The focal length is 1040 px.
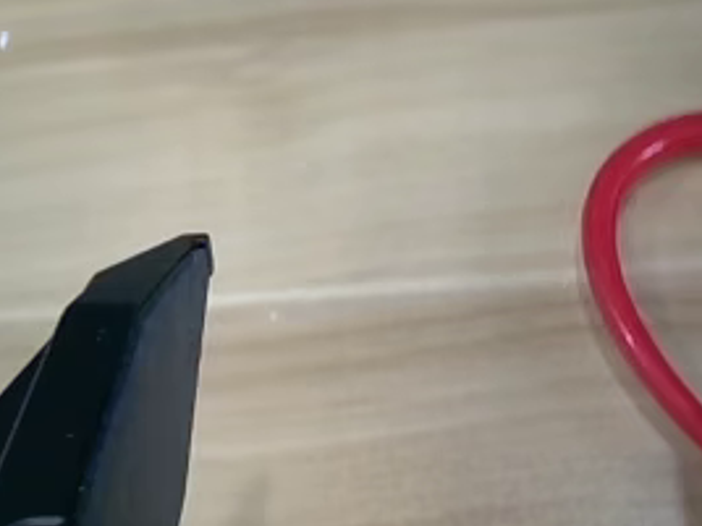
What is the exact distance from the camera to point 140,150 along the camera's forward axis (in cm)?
25.8

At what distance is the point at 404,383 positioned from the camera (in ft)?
0.721

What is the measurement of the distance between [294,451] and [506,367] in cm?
4.8

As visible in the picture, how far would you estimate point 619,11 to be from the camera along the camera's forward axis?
24.1 centimetres

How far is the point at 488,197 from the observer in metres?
0.233

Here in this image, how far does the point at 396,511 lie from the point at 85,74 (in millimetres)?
140

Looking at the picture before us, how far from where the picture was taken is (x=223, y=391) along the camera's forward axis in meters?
0.224

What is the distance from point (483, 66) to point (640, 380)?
86 millimetres

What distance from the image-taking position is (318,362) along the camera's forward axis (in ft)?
0.743

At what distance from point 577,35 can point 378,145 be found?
54mm

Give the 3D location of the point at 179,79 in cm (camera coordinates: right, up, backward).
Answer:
(-4.2, 4.6, -26.4)

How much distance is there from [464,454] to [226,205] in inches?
3.26

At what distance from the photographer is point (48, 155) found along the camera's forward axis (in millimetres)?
263

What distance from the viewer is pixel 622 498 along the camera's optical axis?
0.633 feet

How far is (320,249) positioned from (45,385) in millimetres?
143

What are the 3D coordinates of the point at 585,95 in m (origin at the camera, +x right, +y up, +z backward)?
(0.056, 0.040, -0.239)

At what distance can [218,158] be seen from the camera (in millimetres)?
253

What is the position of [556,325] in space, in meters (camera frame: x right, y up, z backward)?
(0.044, -0.013, -0.216)
